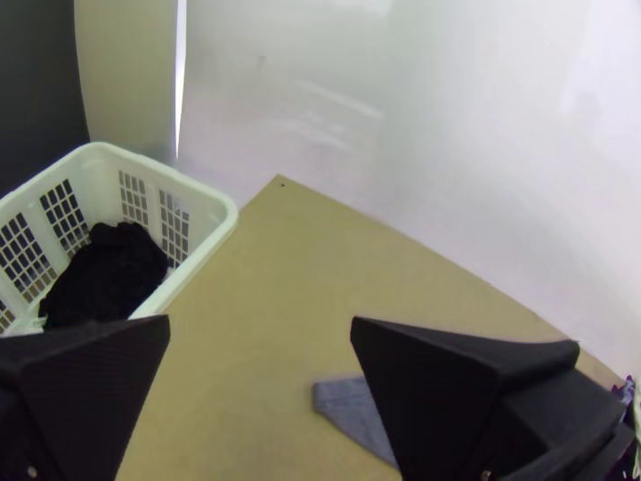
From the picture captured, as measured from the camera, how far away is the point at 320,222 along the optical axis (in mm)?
507

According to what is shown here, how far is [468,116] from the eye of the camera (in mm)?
484

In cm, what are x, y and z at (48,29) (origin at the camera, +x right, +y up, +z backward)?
(-85.9, 74.7, -53.2)

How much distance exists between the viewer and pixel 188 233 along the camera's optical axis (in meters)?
0.530

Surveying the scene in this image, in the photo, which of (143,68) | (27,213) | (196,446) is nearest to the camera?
(196,446)

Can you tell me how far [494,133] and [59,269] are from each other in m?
0.938

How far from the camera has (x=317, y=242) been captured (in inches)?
18.61

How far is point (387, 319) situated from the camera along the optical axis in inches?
16.14

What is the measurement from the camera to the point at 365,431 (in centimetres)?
29.3

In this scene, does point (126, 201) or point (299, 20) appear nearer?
point (299, 20)

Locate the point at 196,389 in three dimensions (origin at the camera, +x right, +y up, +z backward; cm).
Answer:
(-12.4, -15.8, -27.5)

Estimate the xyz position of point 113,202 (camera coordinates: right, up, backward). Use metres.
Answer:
(-0.444, 0.086, -0.554)

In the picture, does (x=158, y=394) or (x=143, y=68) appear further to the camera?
(x=143, y=68)

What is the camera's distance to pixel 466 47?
0.411 m

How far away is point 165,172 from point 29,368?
51.8cm

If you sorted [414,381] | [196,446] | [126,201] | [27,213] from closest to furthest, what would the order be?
[414,381]
[196,446]
[27,213]
[126,201]

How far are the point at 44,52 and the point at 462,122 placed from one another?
1253 millimetres

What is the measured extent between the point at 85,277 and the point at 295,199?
1.592 ft

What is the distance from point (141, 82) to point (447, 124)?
80.8 cm

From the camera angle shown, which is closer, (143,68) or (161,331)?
(161,331)

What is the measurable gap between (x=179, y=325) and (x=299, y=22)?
559mm

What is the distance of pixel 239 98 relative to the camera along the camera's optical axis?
631 mm

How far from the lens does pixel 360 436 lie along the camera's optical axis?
288 mm
